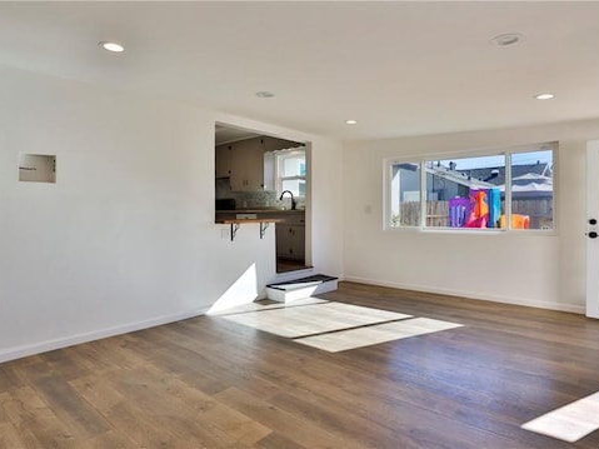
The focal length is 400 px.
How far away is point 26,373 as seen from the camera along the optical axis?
9.41 feet

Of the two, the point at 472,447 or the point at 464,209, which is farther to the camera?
the point at 464,209

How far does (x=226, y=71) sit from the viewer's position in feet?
10.4

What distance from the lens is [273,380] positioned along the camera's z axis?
2764 mm

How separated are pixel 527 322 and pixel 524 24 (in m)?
3.11

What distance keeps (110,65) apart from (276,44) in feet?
4.45

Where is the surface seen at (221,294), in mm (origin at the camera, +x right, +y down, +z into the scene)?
(-903, 814, 4700)

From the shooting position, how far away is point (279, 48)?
105 inches

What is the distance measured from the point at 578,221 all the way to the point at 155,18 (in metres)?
4.83

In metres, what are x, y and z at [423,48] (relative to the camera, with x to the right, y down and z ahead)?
(0.82, -1.16, 2.68)

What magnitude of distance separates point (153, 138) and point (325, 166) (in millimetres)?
2904

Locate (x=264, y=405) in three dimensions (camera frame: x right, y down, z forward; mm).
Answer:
(-210, 1082, 2414)

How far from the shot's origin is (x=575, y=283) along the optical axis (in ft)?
15.4

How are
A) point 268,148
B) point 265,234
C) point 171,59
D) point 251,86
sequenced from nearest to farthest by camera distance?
point 171,59 < point 251,86 < point 265,234 < point 268,148

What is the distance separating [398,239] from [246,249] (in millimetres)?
2379

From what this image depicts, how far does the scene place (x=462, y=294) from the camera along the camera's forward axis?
5502 millimetres

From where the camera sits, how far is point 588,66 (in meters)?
3.01

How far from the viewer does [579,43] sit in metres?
2.59

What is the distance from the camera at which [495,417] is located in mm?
2300

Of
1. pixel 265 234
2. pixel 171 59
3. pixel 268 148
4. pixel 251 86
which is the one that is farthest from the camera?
pixel 268 148

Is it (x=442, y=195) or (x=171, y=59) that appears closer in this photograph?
(x=171, y=59)

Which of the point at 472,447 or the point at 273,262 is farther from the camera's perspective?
the point at 273,262

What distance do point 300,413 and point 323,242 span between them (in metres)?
3.99
